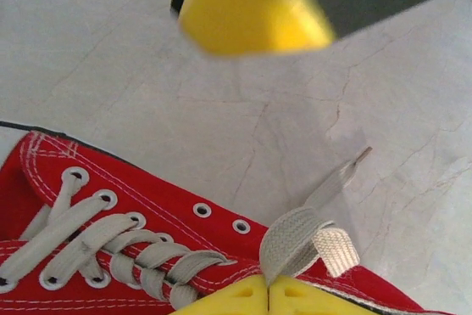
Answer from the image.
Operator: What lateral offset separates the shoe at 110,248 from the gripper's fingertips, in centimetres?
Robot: left 5.9 centimetres
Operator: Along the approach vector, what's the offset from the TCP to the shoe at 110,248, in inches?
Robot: 1.2 inches
